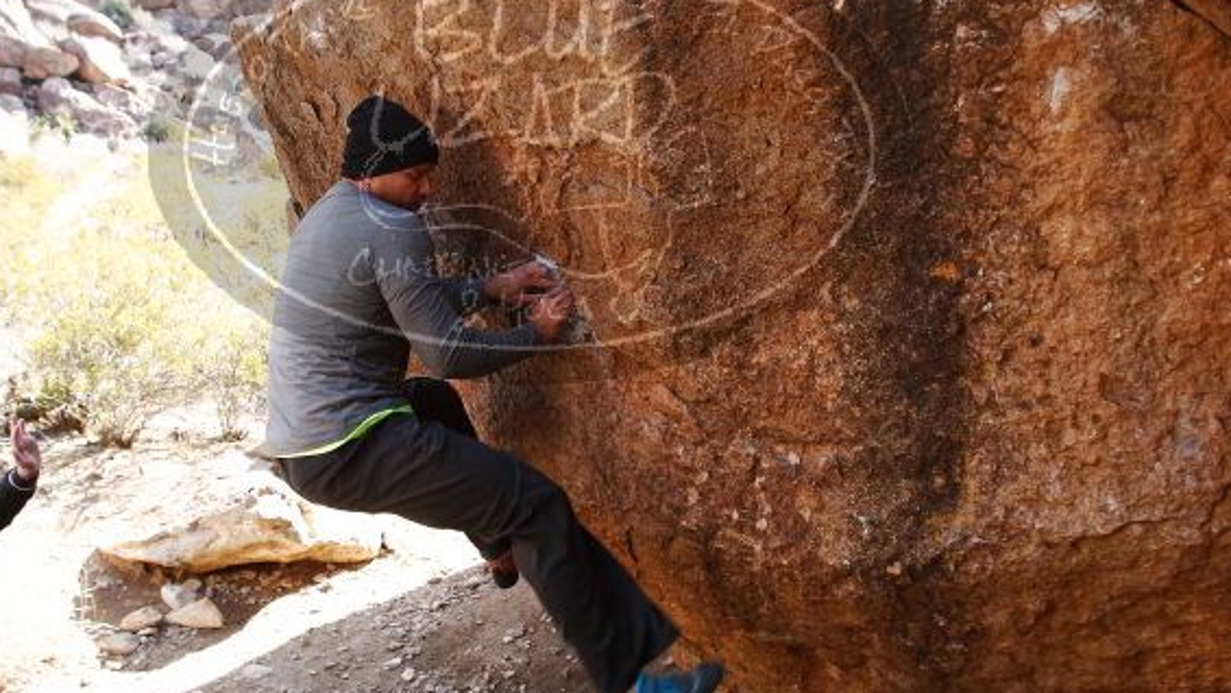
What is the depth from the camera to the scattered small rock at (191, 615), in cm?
468.0
